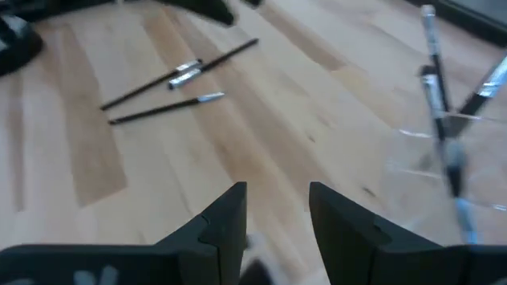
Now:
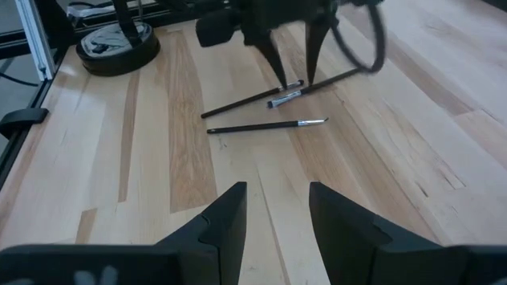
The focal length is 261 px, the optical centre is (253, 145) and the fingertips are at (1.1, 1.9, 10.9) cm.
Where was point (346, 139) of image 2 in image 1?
[246, 108]
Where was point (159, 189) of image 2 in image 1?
[63, 188]
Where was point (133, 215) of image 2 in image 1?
[36, 221]
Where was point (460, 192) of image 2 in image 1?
[334, 131]
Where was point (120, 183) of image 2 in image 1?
[15, 190]
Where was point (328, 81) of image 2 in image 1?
[224, 56]
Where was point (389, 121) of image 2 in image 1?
[281, 85]
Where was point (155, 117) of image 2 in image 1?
[48, 118]
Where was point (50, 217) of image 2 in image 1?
out of view
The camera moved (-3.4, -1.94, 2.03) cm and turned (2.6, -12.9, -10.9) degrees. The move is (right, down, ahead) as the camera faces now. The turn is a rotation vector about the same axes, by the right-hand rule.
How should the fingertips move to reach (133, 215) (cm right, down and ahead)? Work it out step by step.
Match in image 1: (36, 221)
Lens distortion: small
Corrected for the turn = (36, 221) rotated by (-2.6, 12.9, 10.9) degrees = (110, 190)
Parallax in y = 190 - 215 = -25 px
Pixels from centre = 190 - 145 = 45 px
Depth = (focal length × move down - pixels from centre × move ahead) / parallax = (261 × (-1.94) - 45 × 2.03) / (-25) = (-506.34 - 91.35) / (-25) = -597.69 / (-25) = 23.9 cm
Right of the camera = (x - centre x) × depth / focal length = (133 - 253) × 23.9 / 261 = -11.0 cm
Down from the camera = (y - centre y) × depth / focal length = (215 - 145) × 23.9 / 261 = 6.4 cm
From the fingertips = (right, down, depth) - fingertips = (-11.0, 6.4, 23.9) - (1.1, 1.9, 10.9) = (-12.1, 4.5, 13.0) cm
Between the fingers? no
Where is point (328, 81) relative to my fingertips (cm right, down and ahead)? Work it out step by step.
Match in image 1: (224, 56)
Lens distortion: small
Corrected for the turn = (224, 56) rotated by (-2.6, 12.9, 10.9) degrees = (299, 70)
Parallax in x = 299 - 328 = -29 px
Pixels from centre = 299 - 253 = 46 px
Depth = (focal length × move right - pixels from centre × move ahead) / parallax = (261 × (-3.4) - 46 × 2.03) / (-29) = (-887.4 - 93.38) / (-29) = -980.78 / (-29) = 33.8 cm
Right of the camera = (x - centre x) × depth / focal length = (328 - 253) × 33.8 / 261 = 9.7 cm
Down from the camera = (y - centre y) × depth / focal length = (81 - 145) × 33.8 / 261 = -8.3 cm
From the fingertips = (right, down, depth) - fingertips = (9.7, -8.3, 33.8) - (1.1, 1.9, 10.9) = (8.6, -10.2, 22.9) cm
Between the fingers? no
